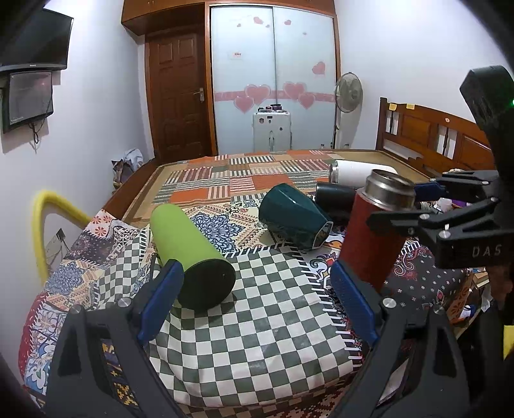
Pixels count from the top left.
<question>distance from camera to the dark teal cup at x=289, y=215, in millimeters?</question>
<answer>247 mm</answer>
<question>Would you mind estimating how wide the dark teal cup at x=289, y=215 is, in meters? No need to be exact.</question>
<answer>0.07 m</answer>
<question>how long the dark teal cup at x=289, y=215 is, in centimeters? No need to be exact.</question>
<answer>10 cm</answer>
